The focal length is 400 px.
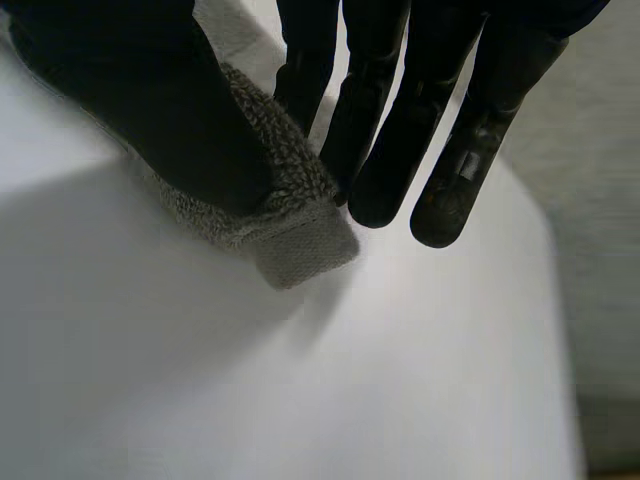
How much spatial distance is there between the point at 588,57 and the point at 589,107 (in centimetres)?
6.8

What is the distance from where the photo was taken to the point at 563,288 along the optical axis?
69.1cm

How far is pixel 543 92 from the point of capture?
576 millimetres

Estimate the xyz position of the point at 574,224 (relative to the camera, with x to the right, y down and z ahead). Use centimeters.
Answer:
(42.0, -2.0, 63.7)

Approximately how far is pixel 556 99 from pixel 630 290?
13.47 inches

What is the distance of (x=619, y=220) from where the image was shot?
0.606m

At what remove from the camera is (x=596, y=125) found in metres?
0.566

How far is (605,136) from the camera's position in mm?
567

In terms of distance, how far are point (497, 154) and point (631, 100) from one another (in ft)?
0.589

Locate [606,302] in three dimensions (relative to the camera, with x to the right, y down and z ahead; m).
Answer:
(0.498, 0.113, 0.670)

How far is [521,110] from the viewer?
598 millimetres

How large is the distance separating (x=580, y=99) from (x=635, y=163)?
0.124 meters

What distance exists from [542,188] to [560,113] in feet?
0.389

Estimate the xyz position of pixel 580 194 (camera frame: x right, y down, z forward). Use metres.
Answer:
(0.415, -0.066, 0.614)

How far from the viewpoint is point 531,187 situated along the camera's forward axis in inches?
25.19

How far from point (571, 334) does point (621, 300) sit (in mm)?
108

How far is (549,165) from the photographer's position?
61.5 centimetres

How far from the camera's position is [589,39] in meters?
0.527
